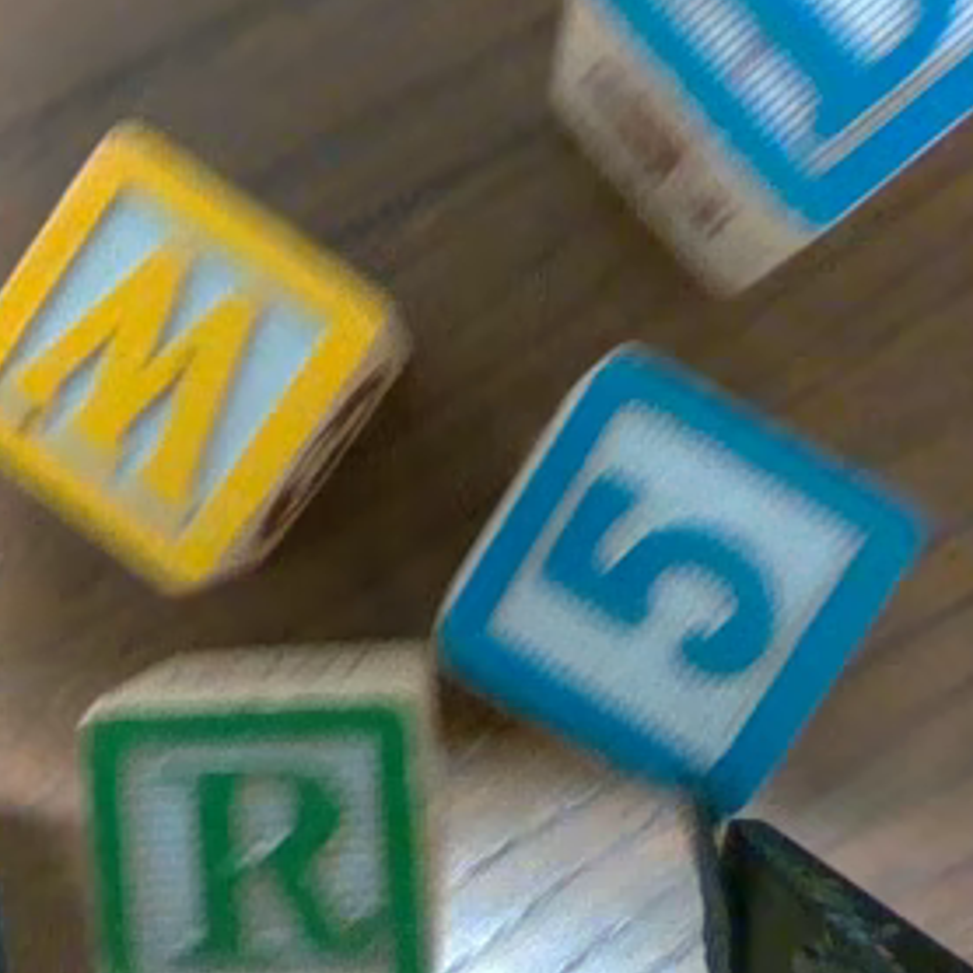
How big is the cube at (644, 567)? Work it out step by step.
Physical span ≈ 3.0 cm
Opposite edges: (515, 487), (830, 682)
Apparent span = √((830 - 515)² + (682 - 487)²) = 370 px
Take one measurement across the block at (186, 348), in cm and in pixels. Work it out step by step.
Physical span ≈ 3.1 cm
Opposite edges: (70, 516), (276, 220)
Apparent span = √((276 - 70)² + (516 - 220)²) = 361 px
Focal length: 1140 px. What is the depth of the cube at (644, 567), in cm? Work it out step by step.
Depth = focal length × physical span / apparent span = 1140 × 3.0 / 370 = 9.2 cm
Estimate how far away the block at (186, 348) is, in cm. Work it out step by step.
Depth = focal length × physical span / apparent span = 1140 × 3.1 / 361 = 9.8 cm
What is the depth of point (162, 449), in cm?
9.9
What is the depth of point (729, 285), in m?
0.118
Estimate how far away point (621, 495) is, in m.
0.094
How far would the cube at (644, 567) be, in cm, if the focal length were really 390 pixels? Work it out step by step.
Depth = focal length × physical span / apparent span = 390 × 3.0 / 370 = 3.2 cm
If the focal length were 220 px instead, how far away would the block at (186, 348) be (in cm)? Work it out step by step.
Depth = focal length × physical span / apparent span = 220 × 3.1 / 361 = 1.9 cm
